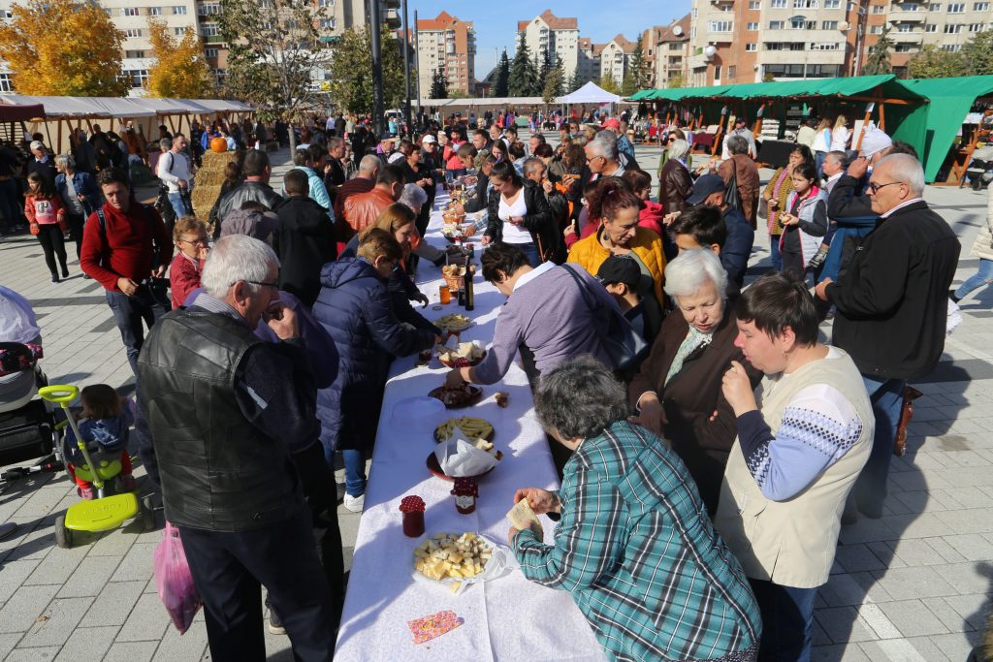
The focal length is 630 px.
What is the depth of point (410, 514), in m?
2.402
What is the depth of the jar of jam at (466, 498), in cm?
257.6
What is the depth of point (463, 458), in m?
2.639
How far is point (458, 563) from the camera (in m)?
2.223
